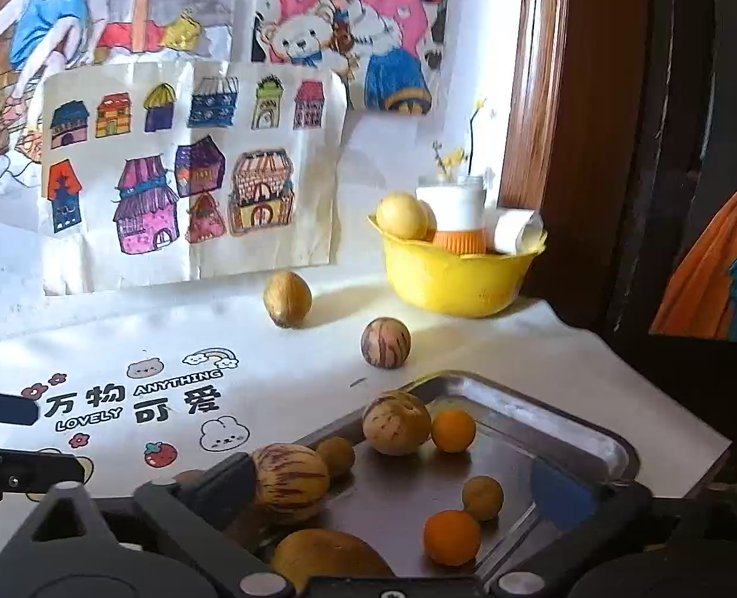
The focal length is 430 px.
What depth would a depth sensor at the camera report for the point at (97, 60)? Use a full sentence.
In camera coordinates, the point at (97, 60) has a depth of 14.0in.
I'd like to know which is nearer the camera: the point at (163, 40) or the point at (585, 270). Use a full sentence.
Between the point at (163, 40) and the point at (585, 270), the one closer to the camera is the point at (163, 40).
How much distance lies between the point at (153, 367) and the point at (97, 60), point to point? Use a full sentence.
Measured in 3D, the distance from the point at (153, 367) to the point at (97, 60) is 13.3in.
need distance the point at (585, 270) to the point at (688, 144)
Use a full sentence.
The segment joining the point at (585, 270) and the point at (688, 144) has a length of 11.9in.
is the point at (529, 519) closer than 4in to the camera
No.
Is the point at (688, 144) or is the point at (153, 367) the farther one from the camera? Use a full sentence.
As for the point at (688, 144) and the point at (153, 367), the farther away is the point at (688, 144).
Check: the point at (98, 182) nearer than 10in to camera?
No.
